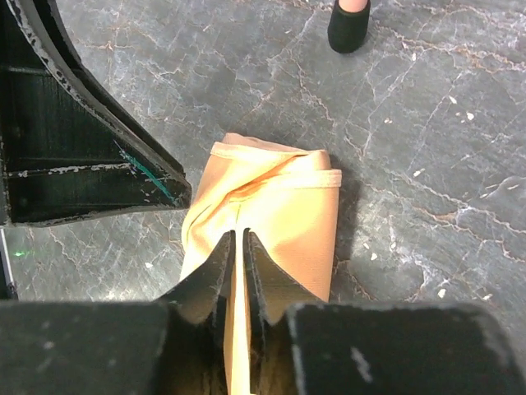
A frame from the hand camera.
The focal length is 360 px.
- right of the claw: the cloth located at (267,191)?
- Yes.
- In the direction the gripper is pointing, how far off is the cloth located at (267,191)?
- 33 mm.
